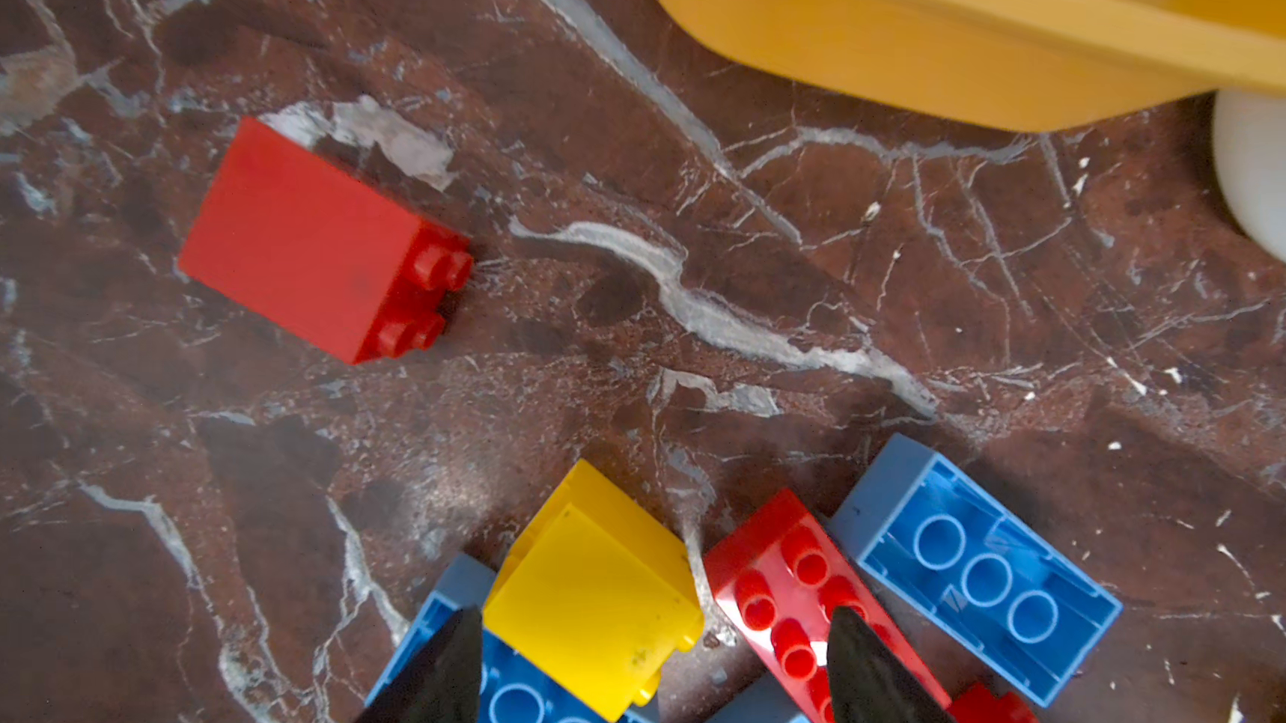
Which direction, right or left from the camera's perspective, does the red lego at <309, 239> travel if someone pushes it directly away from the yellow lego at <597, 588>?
left

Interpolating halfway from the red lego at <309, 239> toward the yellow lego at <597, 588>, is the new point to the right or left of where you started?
right

